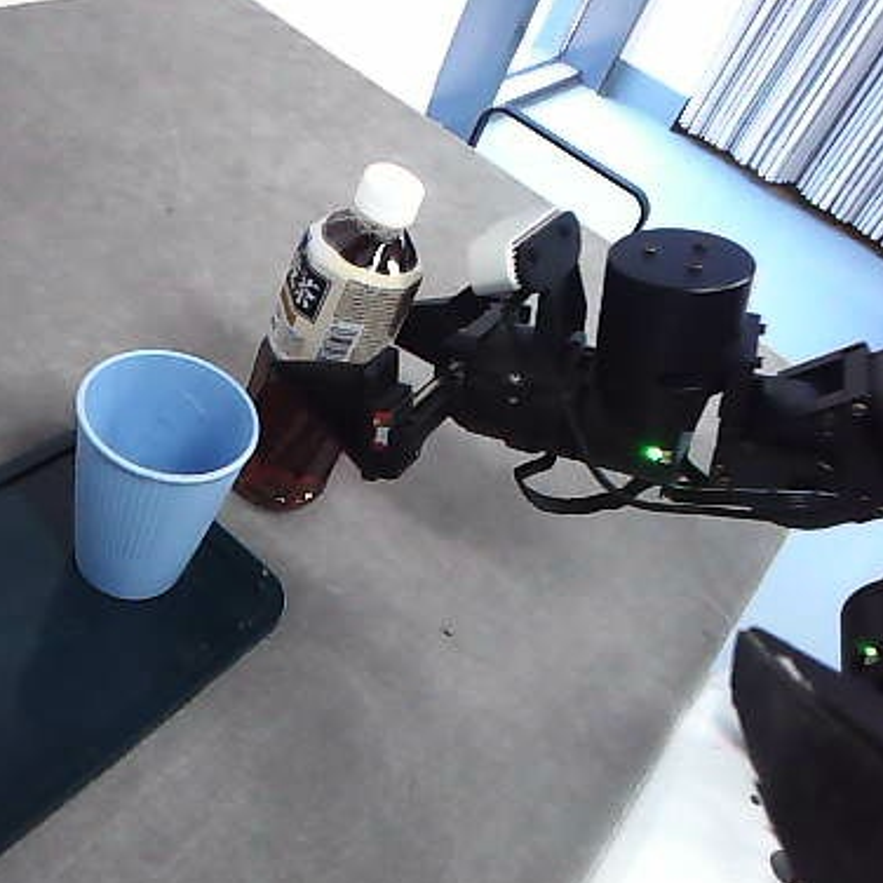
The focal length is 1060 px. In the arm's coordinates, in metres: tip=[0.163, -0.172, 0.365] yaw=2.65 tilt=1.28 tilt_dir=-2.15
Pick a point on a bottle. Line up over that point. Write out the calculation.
Bottle: pixel (348, 294)
Going straight down, the gripper lands: below the picture
Offset right in the picture ≈ 0.048 m
Offset up in the picture ≈ 0.370 m
Picture right, in the arm's axes = (cos(yaw), sin(yaw)) = (cos(2.65), sin(2.65)) = (-0.882, 0.472)
Picture up, in the arm's axes = (-sin(yaw), cos(yaw)) = (-0.472, -0.882)
Move = offset right × picture right + offset up × picture up = 0.048 × (-0.882, 0.472) + 0.370 × (-0.472, -0.882) = (-0.217, -0.304) m
Goal = tip + move = (0.163, -0.172) + (-0.217, -0.304) = (-0.054, -0.476) m
Length of the move = √((-0.217)² + (-0.304)²) = 0.374 m
Already lined up (within 0.02 m)? 0.374 ≥ 0.02, so no
